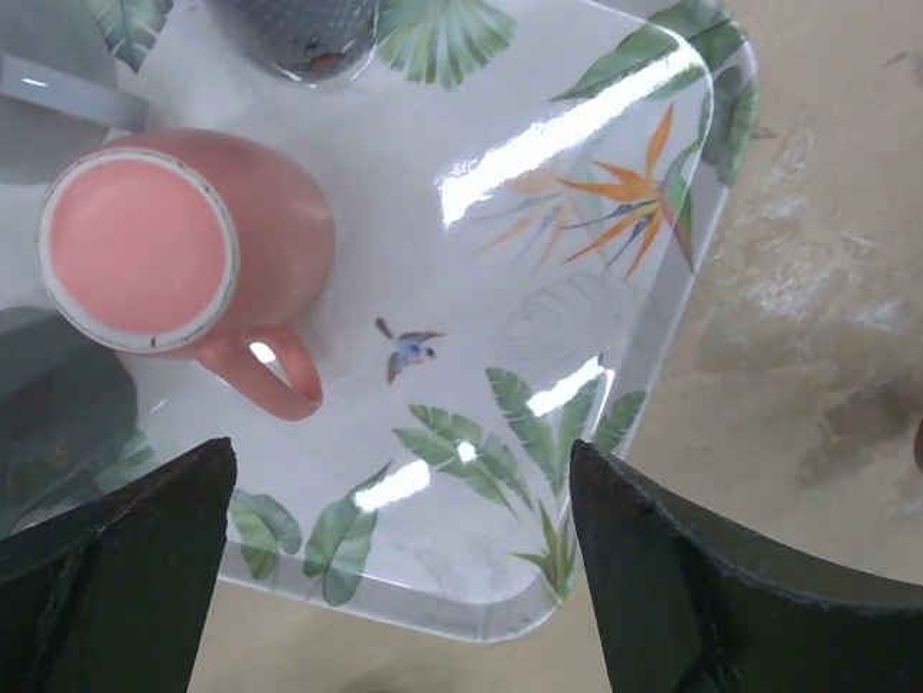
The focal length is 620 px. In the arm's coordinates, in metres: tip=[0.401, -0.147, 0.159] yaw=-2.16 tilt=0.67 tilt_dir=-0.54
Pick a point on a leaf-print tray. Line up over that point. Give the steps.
Leaf-print tray: pixel (521, 152)
Where the gripper would land: (423, 352)
Error right in the picture ~ 0.041 m
Error up in the picture ~ 0.089 m
Picture right, in the arm's axes = (cos(yaw), sin(yaw)) = (cos(-2.16), sin(-2.16)) = (-0.556, -0.831)
Picture up, in the arm's axes = (-sin(yaw), cos(yaw)) = (0.831, -0.556)
Move = error right * picture right + error up * picture up = 0.041 * (-0.556, -0.831) + 0.089 * (0.831, -0.556) = (0.051, -0.084) m
Target = tip + move = (0.401, -0.147) + (0.051, -0.084) = (0.452, -0.231) m
Length of the move = sqrt(0.051**2 + (-0.084)**2) = 0.098 m
Lined up already (within 0.02 m)? 0.098 >= 0.02, so no
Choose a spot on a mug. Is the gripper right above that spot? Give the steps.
Mug: pixel (185, 217)
Where the gripper would land: (423, 352)
Error right in the picture ~ -0.062 m
Error up in the picture ~ 0.056 m
Picture right, in the arm's axes = (cos(yaw), sin(yaw)) = (cos(-2.16), sin(-2.16)) = (-0.556, -0.831)
Picture up, in the arm's axes = (-sin(yaw), cos(yaw)) = (0.831, -0.556)
Move = error right * picture right + error up * picture up = -0.062 * (-0.556, -0.831) + 0.056 * (0.831, -0.556) = (0.081, 0.020) m
Target = tip + move = (0.401, -0.147) + (0.081, 0.020) = (0.482, -0.127) m
Length of the move = sqrt(0.081**2 + 0.020**2) = 0.083 m
Lined up (within 0.02 m)? 0.083 >= 0.02, so no
